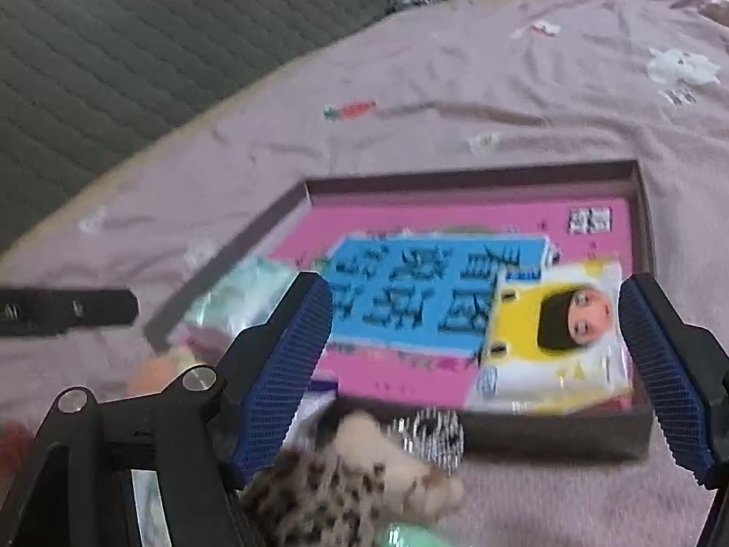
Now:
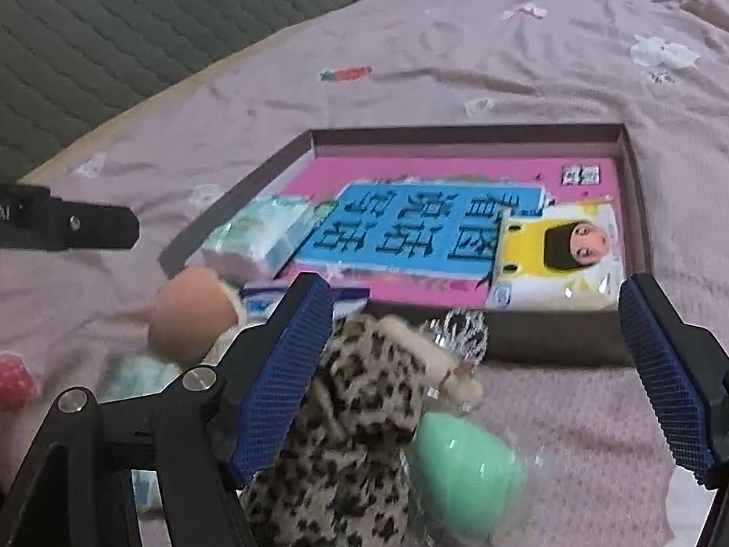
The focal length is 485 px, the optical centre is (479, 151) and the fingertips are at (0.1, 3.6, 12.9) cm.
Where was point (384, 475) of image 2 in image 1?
out of view
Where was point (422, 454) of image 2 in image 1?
out of view
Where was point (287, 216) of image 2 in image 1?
[271, 283]
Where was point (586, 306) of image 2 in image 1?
[581, 397]
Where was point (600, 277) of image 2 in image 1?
[599, 360]
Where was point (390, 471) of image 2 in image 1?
out of view
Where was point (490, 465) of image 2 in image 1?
out of view
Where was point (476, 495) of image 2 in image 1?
out of view
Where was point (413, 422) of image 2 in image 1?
out of view
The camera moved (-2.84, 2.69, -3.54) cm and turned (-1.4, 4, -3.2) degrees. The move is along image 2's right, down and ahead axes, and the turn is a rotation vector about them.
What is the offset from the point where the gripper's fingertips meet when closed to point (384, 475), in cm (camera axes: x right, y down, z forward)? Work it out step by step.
In image 1: out of view, so can't triangulate
Depth ≈ 13.7 cm
Right of the camera ≈ -3.3 cm
Down from the camera ≈ 11.1 cm
From the fingertips = (right, down, depth) − fingertips = (-3.3, 11.1, 13.7) − (0.1, 3.6, 12.9) = (-3.4, 7.5, 0.8) cm
Between the fingers? no
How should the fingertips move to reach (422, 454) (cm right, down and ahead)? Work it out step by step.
In image 1: out of view, so can't triangulate
Depth ≈ 15.4 cm
Right of the camera ≈ -2.1 cm
Down from the camera ≈ 11.3 cm
From the fingertips = (right, down, depth) − fingertips = (-2.1, 11.3, 15.4) − (0.1, 3.6, 12.9) = (-2.2, 7.7, 2.5) cm
Between the fingers? no
